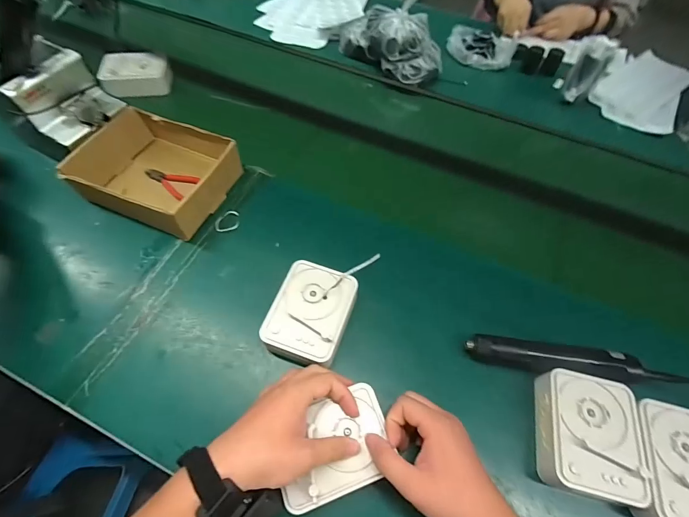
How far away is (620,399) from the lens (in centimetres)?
40.7

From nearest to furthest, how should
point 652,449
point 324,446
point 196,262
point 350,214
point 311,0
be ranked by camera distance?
1. point 324,446
2. point 652,449
3. point 196,262
4. point 350,214
5. point 311,0

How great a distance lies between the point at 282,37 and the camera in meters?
0.882

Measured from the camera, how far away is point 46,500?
0.655 meters

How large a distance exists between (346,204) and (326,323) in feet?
0.945

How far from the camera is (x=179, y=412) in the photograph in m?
0.430

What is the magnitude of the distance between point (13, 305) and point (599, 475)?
0.766 metres

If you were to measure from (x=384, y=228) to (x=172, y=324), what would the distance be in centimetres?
38.2

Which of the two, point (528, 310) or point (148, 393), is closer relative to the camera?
point (148, 393)

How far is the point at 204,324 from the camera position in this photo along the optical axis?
1.600 feet

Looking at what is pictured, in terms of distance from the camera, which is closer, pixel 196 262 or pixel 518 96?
pixel 196 262

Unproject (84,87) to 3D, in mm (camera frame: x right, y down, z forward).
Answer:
(-428, -281, 572)

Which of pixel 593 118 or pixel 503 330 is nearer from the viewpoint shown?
pixel 503 330

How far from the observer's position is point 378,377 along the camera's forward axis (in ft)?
1.965

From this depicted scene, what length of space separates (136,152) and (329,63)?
51.5cm

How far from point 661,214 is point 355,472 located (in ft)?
2.217

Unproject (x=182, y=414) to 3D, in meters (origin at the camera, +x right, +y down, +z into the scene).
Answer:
(-0.200, 0.192, 0.429)

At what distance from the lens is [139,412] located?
427 mm

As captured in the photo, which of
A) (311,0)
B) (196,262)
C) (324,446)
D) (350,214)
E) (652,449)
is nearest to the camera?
(324,446)

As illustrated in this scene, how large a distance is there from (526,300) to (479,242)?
0.398 feet

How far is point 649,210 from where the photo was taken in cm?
63.1

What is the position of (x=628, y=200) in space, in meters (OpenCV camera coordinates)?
(0.540, -0.110, 0.661)

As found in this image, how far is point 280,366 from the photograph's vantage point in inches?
18.18
